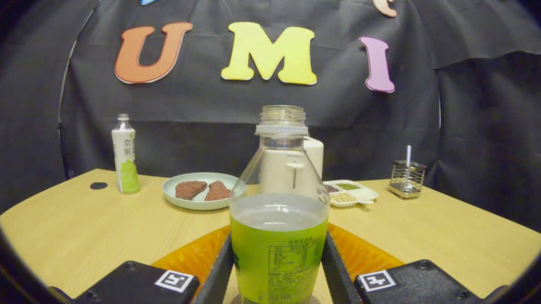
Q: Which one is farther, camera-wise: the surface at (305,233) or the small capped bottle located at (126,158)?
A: The small capped bottle located at (126,158)
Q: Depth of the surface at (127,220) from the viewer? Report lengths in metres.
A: ~0.285 m
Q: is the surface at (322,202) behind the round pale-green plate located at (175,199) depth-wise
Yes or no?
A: No
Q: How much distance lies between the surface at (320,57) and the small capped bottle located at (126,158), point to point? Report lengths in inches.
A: ~28.3 in
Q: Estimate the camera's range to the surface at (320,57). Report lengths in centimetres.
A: ~64.6 cm
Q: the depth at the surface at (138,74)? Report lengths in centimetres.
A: ~55.4 cm
